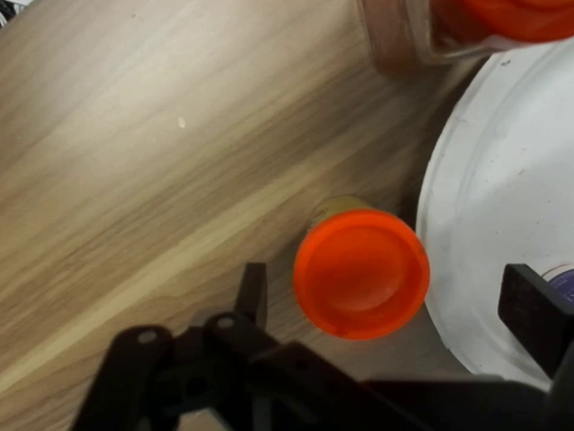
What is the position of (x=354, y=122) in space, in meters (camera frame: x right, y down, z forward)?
(0.031, -0.042, 0.199)

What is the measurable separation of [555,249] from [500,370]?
6.7 centimetres

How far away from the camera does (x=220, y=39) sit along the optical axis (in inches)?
7.48

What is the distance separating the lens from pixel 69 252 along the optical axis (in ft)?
0.718

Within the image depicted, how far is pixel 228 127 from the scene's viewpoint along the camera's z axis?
0.201 m

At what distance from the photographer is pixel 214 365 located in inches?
4.43

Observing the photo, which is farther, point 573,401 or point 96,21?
point 96,21

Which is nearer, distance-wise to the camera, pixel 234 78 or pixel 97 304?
pixel 234 78

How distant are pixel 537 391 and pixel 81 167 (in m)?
0.197

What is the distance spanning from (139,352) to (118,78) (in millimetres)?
137

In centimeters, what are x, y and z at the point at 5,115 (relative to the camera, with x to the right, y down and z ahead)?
(-12.5, -4.5, 20.1)

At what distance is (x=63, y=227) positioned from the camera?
0.706 ft

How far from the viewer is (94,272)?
0.222 metres

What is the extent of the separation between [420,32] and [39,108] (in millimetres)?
168

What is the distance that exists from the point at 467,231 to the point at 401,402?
14.0cm

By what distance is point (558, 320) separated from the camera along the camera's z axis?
4.84 inches

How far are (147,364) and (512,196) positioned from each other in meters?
0.180

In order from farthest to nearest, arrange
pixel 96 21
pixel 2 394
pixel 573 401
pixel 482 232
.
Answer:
pixel 2 394
pixel 482 232
pixel 96 21
pixel 573 401

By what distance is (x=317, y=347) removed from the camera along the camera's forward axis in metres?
0.233

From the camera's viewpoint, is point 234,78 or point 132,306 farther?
point 132,306

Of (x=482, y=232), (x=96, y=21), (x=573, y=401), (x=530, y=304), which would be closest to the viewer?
(x=573, y=401)

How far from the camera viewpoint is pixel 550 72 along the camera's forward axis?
0.181 metres

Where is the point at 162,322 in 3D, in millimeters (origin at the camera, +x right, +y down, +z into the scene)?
(-64, 55, 229)
